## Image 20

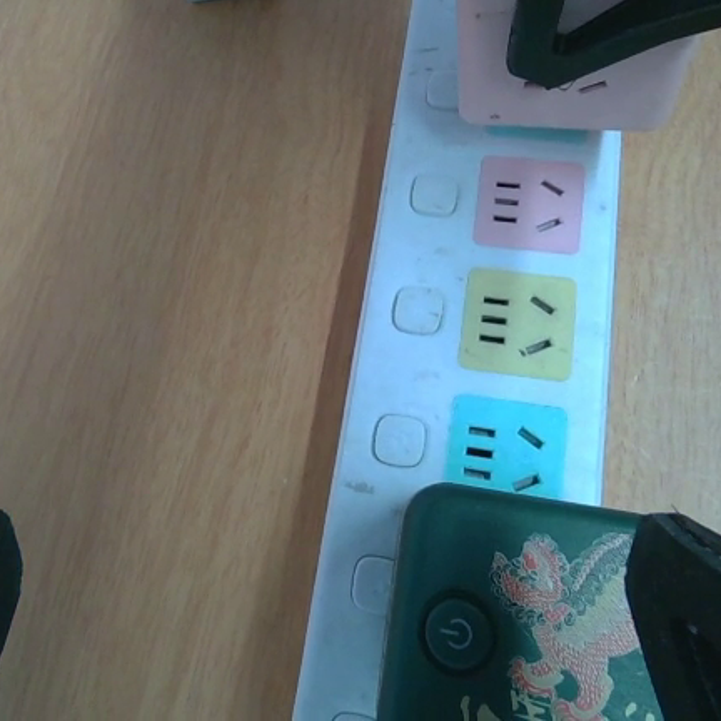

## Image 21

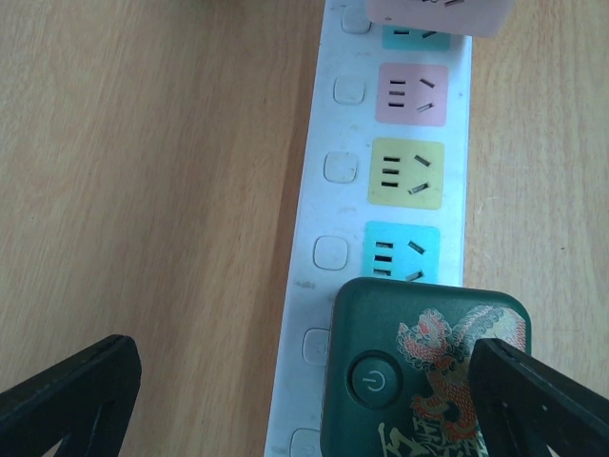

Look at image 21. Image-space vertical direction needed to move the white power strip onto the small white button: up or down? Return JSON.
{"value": "down"}

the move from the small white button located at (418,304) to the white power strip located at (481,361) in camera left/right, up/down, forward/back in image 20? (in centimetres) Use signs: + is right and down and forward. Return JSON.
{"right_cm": 1.8, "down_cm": 1.8, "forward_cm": -0.8}

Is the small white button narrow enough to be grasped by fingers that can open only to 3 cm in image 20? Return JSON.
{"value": true}

